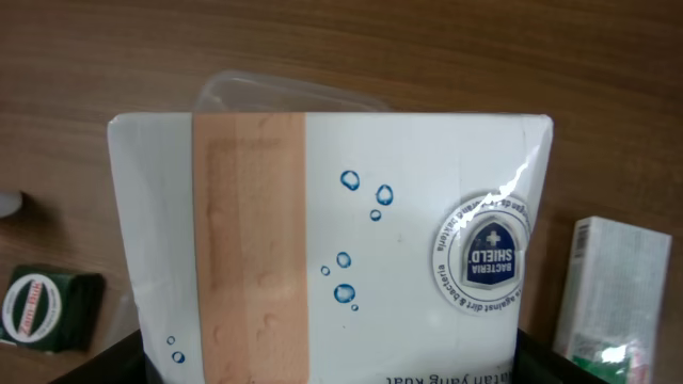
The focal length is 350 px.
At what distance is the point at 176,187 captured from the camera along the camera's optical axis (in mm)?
63

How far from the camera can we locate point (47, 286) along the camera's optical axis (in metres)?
0.30

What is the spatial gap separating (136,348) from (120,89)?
38.0 cm

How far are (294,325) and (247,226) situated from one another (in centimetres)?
2.1

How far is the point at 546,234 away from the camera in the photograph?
277mm

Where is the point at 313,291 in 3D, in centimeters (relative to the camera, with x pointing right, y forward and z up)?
(-0.5, 6.6, -1.9)

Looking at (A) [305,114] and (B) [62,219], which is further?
(B) [62,219]

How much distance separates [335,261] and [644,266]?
28.2cm

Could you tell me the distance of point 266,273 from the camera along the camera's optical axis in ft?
0.21

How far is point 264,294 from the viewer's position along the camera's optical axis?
0.07 metres

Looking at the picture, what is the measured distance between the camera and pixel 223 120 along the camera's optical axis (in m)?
0.06

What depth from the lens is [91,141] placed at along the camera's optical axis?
0.35 m

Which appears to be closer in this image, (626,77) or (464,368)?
(464,368)

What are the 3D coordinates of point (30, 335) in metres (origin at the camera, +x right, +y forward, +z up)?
(-0.260, 0.289, -0.122)

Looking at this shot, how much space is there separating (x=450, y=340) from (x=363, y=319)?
1.8 cm

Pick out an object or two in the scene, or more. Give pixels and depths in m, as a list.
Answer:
- white-green box (614, 288): 0.241 m
- white plaster pack (332, 245): 0.065 m

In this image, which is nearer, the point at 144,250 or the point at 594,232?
the point at 144,250

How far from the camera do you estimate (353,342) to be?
2.66 inches
